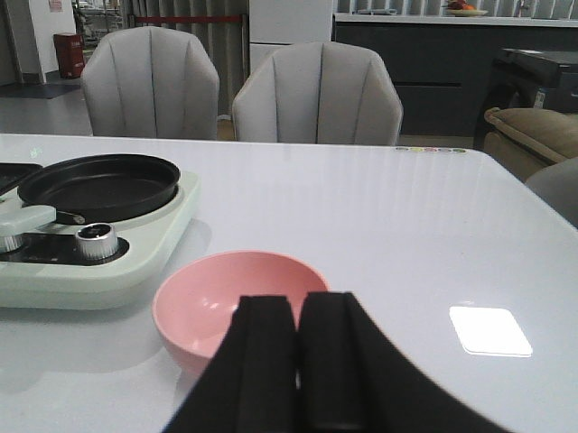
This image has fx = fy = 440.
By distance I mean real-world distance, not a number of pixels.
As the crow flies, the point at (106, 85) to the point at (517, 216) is one thousand four hundred eighty-eight millimetres.
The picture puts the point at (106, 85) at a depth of one thousand six hundred thirty-nine millimetres.
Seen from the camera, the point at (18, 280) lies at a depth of three hundred fifty-six millimetres.
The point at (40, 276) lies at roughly three hundred fifty-five millimetres from the camera.
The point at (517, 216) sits six hundred fourteen millimetres from the camera.
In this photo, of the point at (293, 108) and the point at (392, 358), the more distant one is the point at (293, 108).
